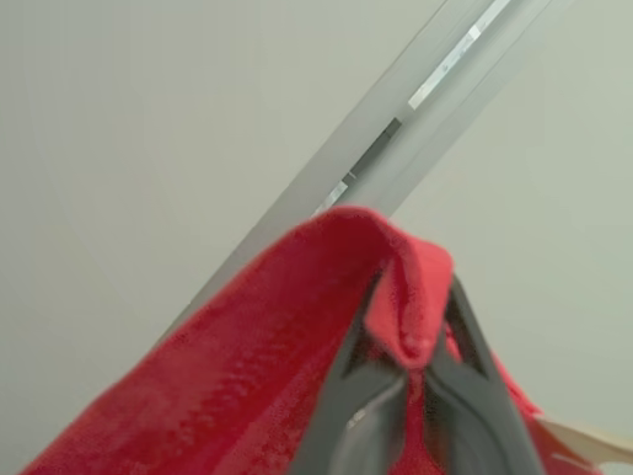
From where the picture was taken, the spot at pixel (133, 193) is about 0.382 meters away.
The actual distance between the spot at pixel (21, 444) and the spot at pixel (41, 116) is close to 0.219 meters.
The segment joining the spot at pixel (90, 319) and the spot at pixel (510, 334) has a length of 0.361 meters.
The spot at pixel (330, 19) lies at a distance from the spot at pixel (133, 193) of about 0.165 meters.
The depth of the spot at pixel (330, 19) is 0.388 meters.
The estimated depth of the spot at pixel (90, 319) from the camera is 0.400 meters.
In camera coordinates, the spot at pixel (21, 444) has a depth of 0.414 meters.
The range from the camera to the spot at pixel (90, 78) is 0.351 meters.
